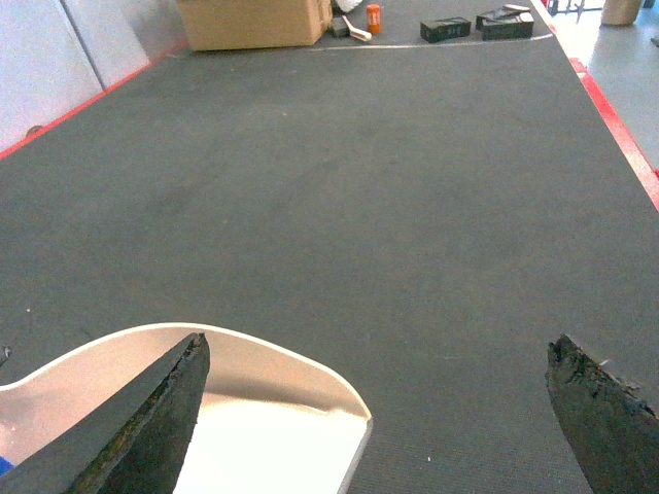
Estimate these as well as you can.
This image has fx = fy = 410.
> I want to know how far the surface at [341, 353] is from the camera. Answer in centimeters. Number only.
42.7
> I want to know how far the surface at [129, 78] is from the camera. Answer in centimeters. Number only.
129.2
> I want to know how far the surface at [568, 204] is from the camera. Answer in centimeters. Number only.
58.6
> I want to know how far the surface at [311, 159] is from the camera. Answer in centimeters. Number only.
76.5
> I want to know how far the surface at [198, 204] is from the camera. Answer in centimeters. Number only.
68.2
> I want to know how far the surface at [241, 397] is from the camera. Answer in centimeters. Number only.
25.9
